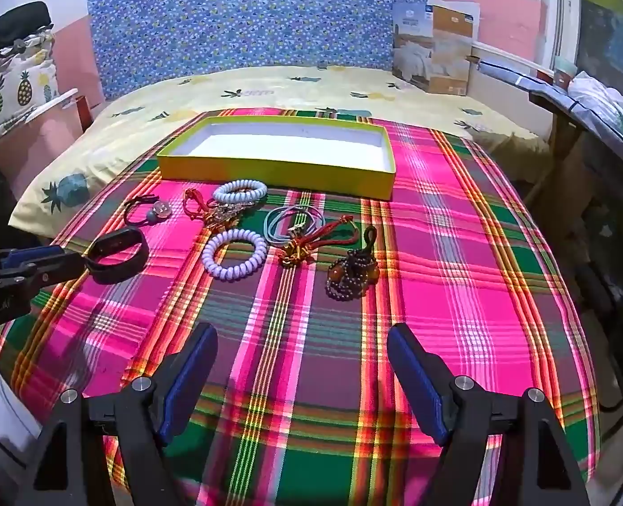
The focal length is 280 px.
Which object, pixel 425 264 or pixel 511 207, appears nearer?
pixel 425 264

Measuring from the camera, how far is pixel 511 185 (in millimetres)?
341

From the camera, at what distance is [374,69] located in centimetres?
137.2

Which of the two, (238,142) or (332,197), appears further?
(238,142)

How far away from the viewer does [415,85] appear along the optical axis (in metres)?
1.25

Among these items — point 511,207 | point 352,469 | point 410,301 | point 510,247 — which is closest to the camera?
point 352,469

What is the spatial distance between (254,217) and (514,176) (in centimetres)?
103.5

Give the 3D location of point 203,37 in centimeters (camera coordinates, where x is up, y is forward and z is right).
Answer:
(113.1, 102.6, -54.8)

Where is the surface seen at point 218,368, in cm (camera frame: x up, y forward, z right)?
(-7.0, 14.9, -5.6)

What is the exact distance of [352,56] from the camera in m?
1.31

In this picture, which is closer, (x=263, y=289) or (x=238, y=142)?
(x=263, y=289)

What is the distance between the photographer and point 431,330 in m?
0.17

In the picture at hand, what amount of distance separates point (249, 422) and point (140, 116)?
1.03 m

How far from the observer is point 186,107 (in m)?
0.79

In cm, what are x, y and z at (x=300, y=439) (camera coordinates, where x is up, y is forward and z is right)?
(-10.0, 12.3, -0.5)

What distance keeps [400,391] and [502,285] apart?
0.485 feet

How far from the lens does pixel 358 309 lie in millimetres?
188

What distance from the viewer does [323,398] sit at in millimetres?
140

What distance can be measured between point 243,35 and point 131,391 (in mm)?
1600

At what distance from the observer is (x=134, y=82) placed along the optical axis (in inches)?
41.56

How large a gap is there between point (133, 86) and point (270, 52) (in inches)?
30.84

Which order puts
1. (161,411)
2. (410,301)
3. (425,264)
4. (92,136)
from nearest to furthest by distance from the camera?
(161,411) → (410,301) → (425,264) → (92,136)

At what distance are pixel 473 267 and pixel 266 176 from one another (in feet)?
0.74
